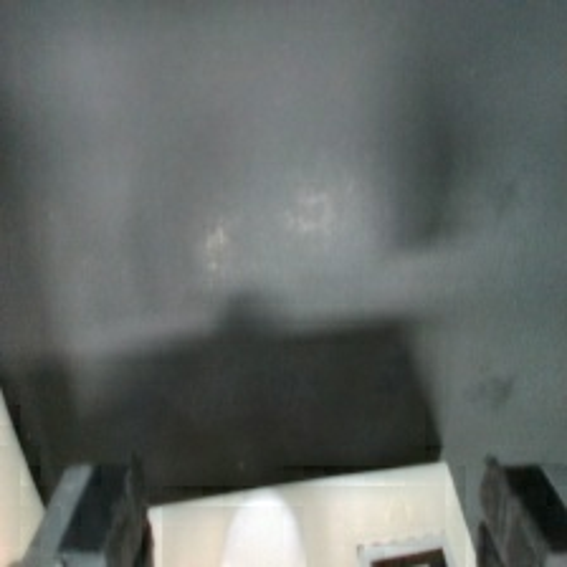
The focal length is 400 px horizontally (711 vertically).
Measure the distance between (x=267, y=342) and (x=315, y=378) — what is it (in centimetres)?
1.5

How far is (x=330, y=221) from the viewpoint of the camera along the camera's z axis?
0.292 feet

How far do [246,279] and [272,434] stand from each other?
0.030 meters

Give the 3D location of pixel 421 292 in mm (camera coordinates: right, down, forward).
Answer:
(33, 2, 99)

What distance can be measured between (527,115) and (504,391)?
0.160 ft

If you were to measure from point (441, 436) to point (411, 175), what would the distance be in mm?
53

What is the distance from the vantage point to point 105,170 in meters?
0.079

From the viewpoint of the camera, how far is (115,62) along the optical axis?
72mm

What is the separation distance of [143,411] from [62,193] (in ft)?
0.120

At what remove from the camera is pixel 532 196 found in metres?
0.093

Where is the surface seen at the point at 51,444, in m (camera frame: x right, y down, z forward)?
(-0.059, 0.023, 0.101)

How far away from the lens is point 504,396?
0.116 metres

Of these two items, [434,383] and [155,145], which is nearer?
[155,145]

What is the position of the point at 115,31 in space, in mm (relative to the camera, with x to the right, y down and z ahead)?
(-30, -25, 71)

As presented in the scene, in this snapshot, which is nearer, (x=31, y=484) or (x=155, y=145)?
(x=155, y=145)

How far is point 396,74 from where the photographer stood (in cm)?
7.9

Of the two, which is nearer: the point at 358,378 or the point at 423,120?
the point at 423,120

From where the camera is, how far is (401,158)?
8.6cm

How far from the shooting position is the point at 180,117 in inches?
3.04

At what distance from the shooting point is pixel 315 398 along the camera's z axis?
0.107 meters
